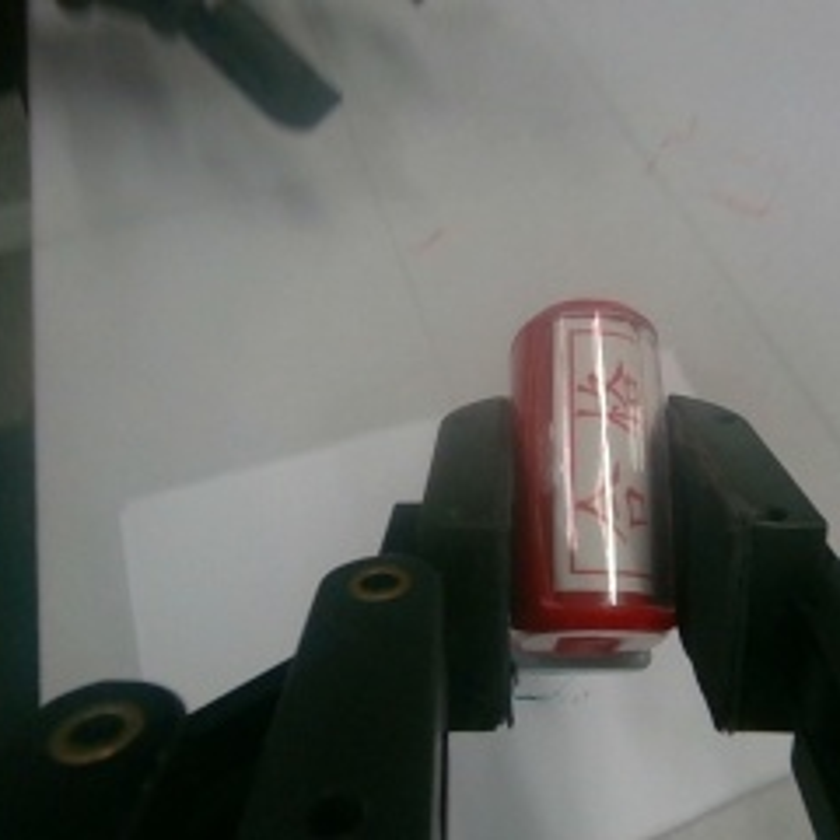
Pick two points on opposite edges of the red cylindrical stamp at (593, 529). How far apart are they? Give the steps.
Actual size ≈ 4.6 cm
Opposite edges: (593, 302), (593, 656)
Size in pixels = 656 − 302 = 354 px
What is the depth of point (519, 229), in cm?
24.3
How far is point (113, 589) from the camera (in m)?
0.176
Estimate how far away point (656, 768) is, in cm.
15.6
